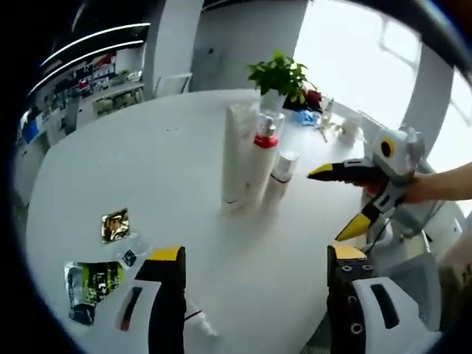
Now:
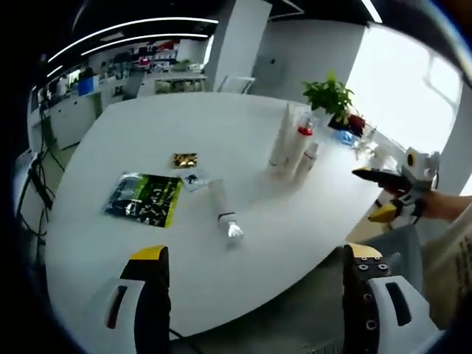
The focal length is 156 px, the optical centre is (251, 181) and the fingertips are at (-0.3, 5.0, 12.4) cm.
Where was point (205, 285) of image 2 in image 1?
out of view
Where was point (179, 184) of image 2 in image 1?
[120, 271]
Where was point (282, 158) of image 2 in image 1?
[239, 186]
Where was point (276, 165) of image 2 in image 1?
[233, 201]
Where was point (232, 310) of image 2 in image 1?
out of view
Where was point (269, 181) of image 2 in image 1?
[230, 221]
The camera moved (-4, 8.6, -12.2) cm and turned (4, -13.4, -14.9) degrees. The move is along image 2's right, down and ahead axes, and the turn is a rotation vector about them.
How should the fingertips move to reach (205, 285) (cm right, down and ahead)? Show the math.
Match in image 1: out of view, so can't triangulate
Estimated depth ~ 17.3 cm
Right of the camera ~ -6.3 cm
Down from the camera ~ 14.3 cm
From the fingertips = (right, down, depth) - fingertips = (-6.3, 14.3, 17.3) - (-0.3, 5.0, 12.4) = (-6.0, 9.3, 4.9) cm
If I closed now, would that point be between the fingertips? no
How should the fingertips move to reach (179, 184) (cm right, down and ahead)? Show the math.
Match in image 1: (120, 271)
Lens distortion: too large to triangulate
Estimated depth ~ 29.6 cm
Right of the camera ~ -14.7 cm
Down from the camera ~ 0.7 cm
From the fingertips = (right, down, depth) - fingertips = (-14.7, 0.7, 29.6) - (-0.3, 5.0, 12.4) = (-14.4, -4.3, 17.2) cm
If I closed now, would that point be between the fingertips? no
